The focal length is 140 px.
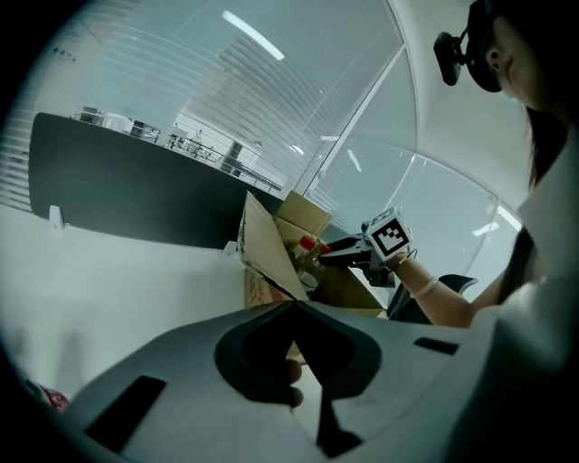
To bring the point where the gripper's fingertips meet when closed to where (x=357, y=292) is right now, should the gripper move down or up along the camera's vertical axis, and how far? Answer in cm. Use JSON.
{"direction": "down", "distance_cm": 8.6}

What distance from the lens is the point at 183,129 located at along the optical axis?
0.241 metres

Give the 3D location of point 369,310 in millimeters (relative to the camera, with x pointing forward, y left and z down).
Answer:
(190, -128, 131)

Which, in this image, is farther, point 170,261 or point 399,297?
point 399,297

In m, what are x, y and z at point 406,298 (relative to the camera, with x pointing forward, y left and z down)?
(0.668, -0.731, 0.429)

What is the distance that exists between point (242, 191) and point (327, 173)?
399 millimetres

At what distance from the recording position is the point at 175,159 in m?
0.228

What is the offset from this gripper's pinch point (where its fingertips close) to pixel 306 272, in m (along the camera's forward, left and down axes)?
(0.212, -0.026, 0.045)

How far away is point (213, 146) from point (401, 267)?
0.553 meters

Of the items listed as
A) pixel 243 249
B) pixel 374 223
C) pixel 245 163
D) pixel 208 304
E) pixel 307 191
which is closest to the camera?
pixel 243 249

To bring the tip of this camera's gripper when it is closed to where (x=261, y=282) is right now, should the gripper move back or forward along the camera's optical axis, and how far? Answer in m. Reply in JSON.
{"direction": "forward", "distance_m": 0.149}

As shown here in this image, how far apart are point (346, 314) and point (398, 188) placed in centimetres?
186.7

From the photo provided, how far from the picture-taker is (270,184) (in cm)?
47.9

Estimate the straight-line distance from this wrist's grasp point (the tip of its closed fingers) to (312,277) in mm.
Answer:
231

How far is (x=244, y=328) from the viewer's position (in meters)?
0.059

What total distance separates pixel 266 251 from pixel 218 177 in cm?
28.7

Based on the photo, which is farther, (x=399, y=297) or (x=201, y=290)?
(x=399, y=297)

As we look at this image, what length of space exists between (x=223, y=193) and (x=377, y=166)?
1.002m

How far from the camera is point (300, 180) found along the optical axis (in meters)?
0.554

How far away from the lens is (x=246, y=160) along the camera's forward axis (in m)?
0.385

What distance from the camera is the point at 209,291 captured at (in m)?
0.288

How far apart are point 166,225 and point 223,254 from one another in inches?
7.95

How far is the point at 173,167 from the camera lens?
23.2 cm

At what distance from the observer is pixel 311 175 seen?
547mm

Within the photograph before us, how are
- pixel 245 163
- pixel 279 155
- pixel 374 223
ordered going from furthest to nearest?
pixel 279 155 > pixel 245 163 > pixel 374 223

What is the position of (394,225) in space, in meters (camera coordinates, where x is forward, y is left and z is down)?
(0.203, -0.177, -0.011)
